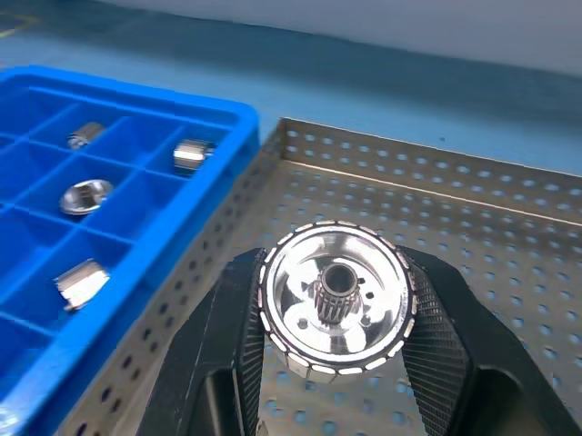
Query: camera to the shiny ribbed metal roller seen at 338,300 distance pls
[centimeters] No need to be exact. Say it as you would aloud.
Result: Eight centimetres.
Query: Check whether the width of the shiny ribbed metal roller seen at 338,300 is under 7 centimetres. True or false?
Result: True.
